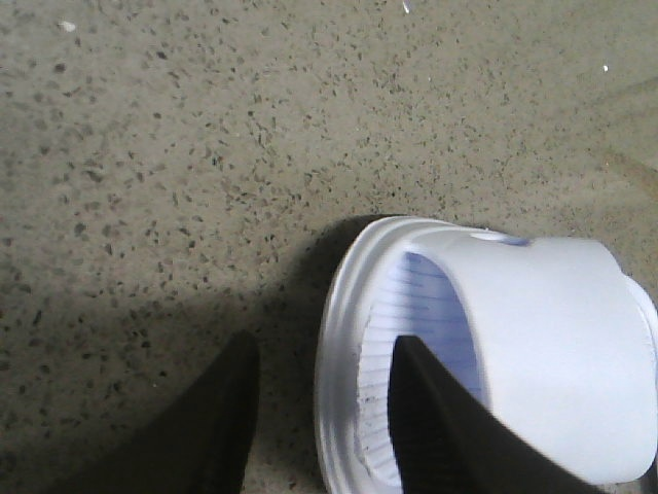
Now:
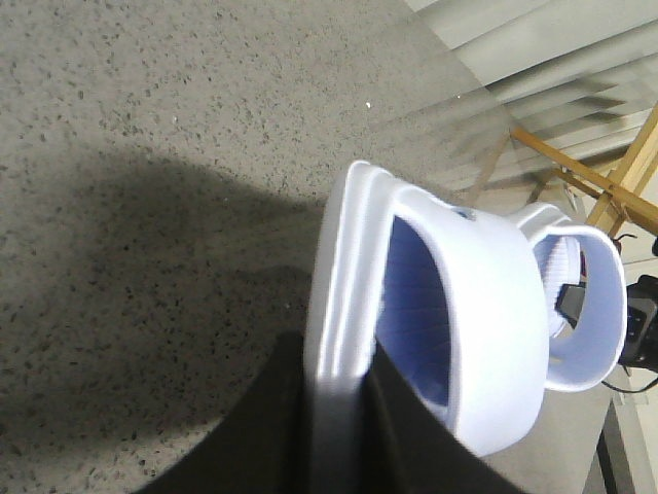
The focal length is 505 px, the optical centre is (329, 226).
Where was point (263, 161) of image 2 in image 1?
[503, 121]
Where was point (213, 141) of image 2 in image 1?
[460, 100]
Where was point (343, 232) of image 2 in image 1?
moved
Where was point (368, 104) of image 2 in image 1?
[605, 66]
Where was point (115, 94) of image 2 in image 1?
[384, 54]
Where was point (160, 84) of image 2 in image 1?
[418, 46]
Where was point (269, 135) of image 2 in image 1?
[509, 96]
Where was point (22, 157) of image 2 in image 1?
[321, 109]
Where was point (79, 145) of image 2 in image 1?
[359, 100]
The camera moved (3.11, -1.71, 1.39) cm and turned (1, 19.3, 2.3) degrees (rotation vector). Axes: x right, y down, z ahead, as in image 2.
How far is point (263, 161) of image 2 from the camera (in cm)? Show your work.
Same point in image 1: (503, 121)
Lens distortion: small
With the camera's turn undone = (503, 121) rotated by (-1, -19.3, -2.3) degrees = (322, 132)
Parallax in x = 322 - 263 = 59 px
Pixels from centre = 322 - 329 = -7 px
Depth = (focal length * move right - pixels from centre * move ahead) / parallax = (505 * 3.11 - (-7) * 1.39) / 59 = (1570.55 - (-9.73)) / 59 = 1580.28 / 59 = 26.8 cm
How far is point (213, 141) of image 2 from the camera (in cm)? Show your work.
Same point in image 1: (460, 100)
Lens distortion: small
With the camera's turn undone = (460, 100) rotated by (-1, -19.3, -2.3) degrees = (282, 111)
Parallax in x = 282 - 213 = 69 px
Pixels from centre = 282 - 329 = -47 px
Depth = (focal length * move right - pixels from centre * move ahead) / parallax = (505 * 3.11 - (-47) * 1.39) / 69 = (1570.55 - (-65.33)) / 69 = 1635.88 / 69 = 23.7 cm
